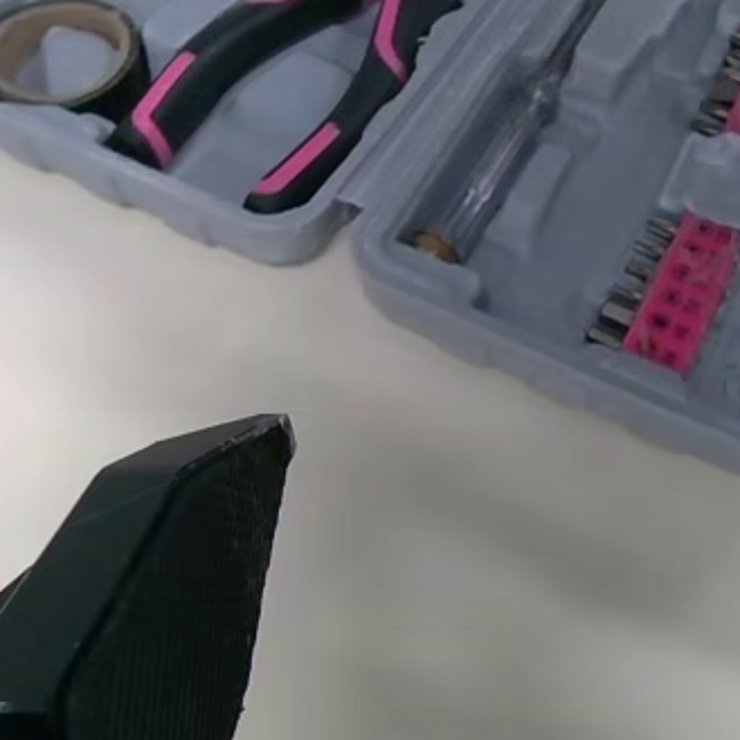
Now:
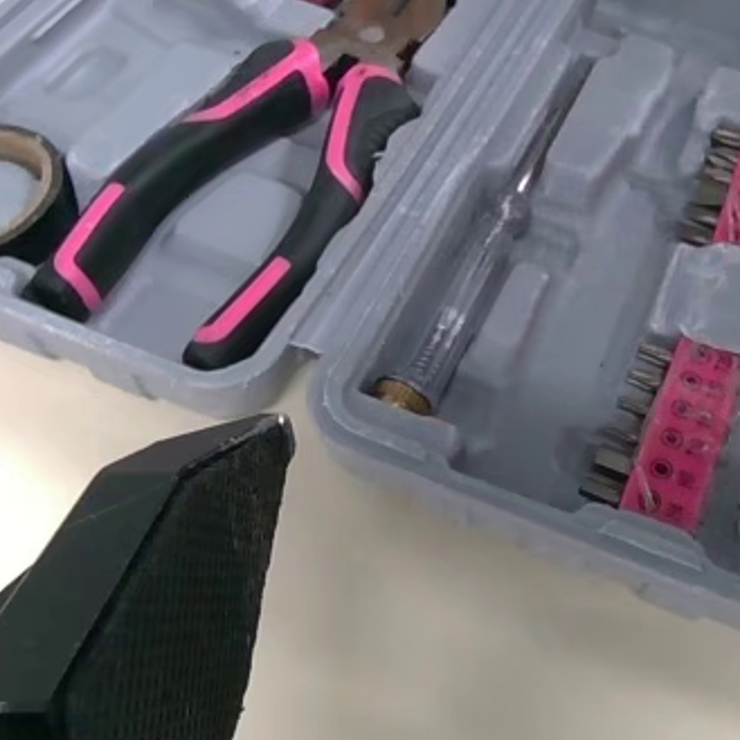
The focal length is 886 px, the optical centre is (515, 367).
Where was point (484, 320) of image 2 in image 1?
[511, 190]
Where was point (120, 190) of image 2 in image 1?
[191, 58]
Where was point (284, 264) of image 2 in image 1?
[334, 130]
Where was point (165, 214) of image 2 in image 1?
[229, 85]
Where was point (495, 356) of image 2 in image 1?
[519, 221]
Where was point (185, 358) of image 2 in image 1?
[245, 205]
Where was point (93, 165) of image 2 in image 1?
[166, 37]
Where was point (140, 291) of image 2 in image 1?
[206, 152]
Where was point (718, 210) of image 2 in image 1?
[731, 105]
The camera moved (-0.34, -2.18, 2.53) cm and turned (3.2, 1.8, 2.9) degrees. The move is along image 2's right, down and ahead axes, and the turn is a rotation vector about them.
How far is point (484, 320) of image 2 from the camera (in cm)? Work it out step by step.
Same point in image 1: (511, 190)
Lens distortion: small
Corrected for the turn = (511, 190) rotated by (-3.2, -1.8, -2.9) degrees = (476, 242)
Parallax in y = 242 - 320 = -78 px
Pixels from centre = 242 - 367 = -125 px
Depth = (focal length · move down - pixels from centre · move ahead) / parallax = (886 · (-2.18) - (-125) · 2.53) / (-78) = (-1931.48 - (-316.25)) / (-78) = -1615.23 / (-78) = 20.7 cm
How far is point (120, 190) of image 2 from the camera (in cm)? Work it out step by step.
Same point in image 1: (191, 58)
Lens distortion: small
Corrected for the turn = (191, 58) rotated by (-3.2, -1.8, -2.9) degrees = (151, 126)
Parallax in y = 126 - 190 = -64 px
Pixels from centre = 126 - 367 = -241 px
Depth = (focal length · move down - pixels from centre · move ahead) / parallax = (886 · (-2.18) - (-241) · 2.53) / (-64) = (-1931.48 - (-609.73)) / (-64) = -1321.75 / (-64) = 20.7 cm
